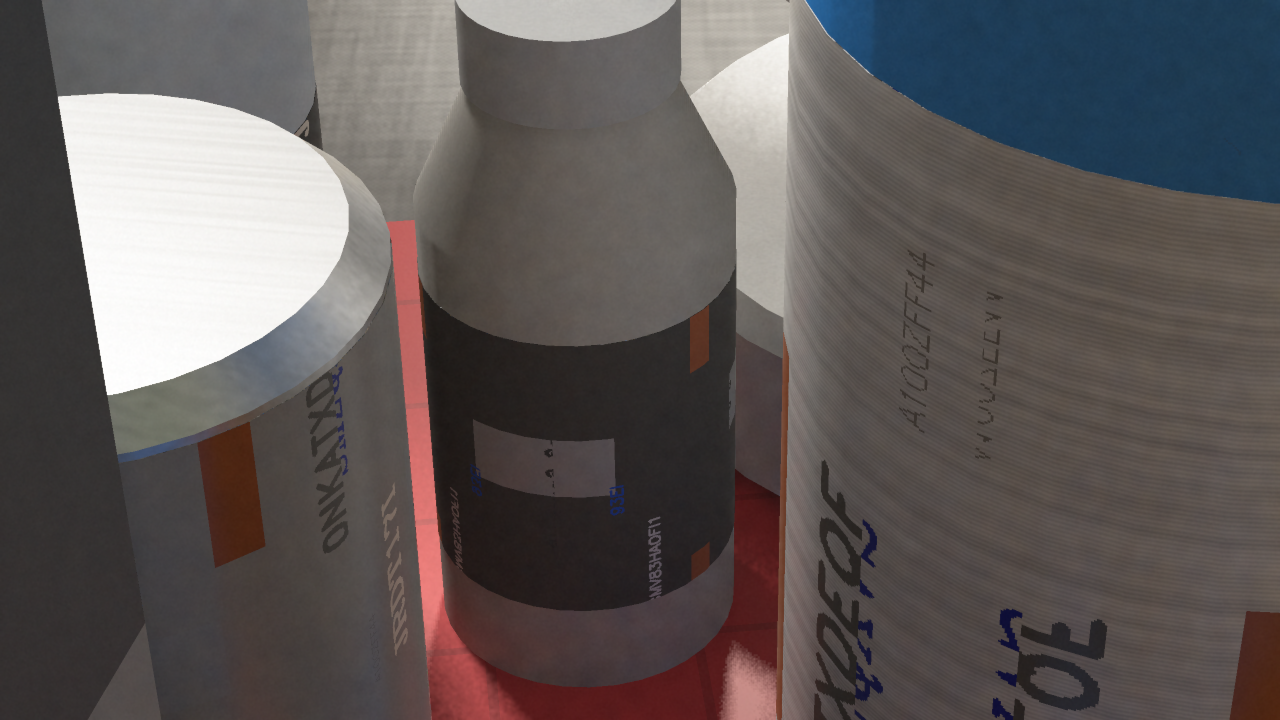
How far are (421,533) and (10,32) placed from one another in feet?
0.795

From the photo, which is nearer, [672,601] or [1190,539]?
[1190,539]

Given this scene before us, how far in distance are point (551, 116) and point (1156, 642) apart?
0.134 metres

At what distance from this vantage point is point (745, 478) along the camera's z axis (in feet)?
1.412

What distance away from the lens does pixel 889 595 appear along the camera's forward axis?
0.253 m

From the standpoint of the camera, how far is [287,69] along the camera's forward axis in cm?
34.8

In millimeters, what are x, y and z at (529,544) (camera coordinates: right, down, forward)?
(-16, 26, 376)

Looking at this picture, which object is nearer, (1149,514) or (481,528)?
(1149,514)

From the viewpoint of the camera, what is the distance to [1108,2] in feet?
0.665

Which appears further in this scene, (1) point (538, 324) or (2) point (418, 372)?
(2) point (418, 372)

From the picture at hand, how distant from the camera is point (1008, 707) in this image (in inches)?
9.75

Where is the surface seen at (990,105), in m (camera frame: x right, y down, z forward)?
(0.029, -0.021, 0.214)

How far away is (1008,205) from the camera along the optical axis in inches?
8.58

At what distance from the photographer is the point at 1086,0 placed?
0.204m

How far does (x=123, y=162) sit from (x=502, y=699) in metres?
0.135

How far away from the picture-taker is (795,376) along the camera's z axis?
0.261m

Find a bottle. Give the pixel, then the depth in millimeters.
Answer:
(579,344), 354 millimeters

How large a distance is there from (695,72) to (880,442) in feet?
0.997
